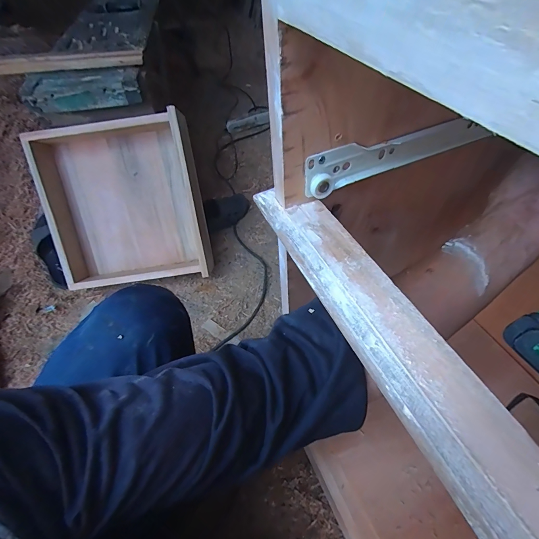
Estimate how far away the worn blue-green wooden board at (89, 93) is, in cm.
69.8
